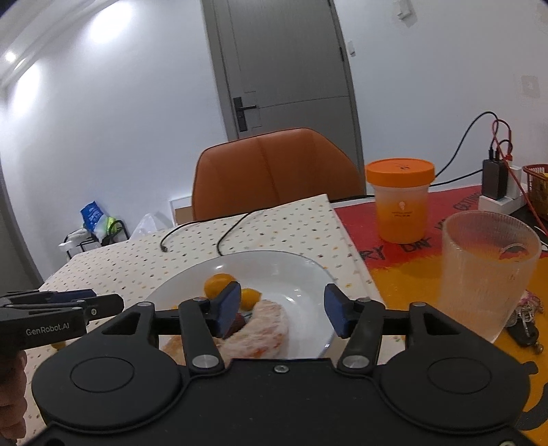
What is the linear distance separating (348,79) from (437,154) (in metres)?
0.97

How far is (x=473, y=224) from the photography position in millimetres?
178

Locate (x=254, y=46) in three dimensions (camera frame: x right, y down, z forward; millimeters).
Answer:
(-176, -1183, 1369)

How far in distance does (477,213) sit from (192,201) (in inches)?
22.97

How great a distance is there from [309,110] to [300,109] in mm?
57

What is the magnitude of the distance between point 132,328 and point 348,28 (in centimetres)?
178.0

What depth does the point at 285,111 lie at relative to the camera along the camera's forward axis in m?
1.55

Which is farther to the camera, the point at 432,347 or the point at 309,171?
the point at 309,171

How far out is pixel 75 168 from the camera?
5.192 ft

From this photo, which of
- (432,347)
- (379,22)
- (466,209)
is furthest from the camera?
(379,22)

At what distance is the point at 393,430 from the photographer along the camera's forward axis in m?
0.03

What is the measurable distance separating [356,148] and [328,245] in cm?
148.9

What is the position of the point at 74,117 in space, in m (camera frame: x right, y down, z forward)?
(-1.681, -0.890, 1.419)

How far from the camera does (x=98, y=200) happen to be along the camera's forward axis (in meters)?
1.70

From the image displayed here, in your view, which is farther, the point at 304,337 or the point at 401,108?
the point at 401,108

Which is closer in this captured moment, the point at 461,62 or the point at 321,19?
the point at 461,62

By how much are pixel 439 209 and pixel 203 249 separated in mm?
433

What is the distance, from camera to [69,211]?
1.72 metres

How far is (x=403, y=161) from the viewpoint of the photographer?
1.125 feet

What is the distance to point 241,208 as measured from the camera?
2.160 feet

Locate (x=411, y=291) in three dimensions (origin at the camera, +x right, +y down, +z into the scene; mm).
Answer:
(142, 70, 250)

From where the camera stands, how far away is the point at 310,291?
24.7cm

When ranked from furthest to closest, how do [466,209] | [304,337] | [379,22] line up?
[379,22] → [466,209] → [304,337]
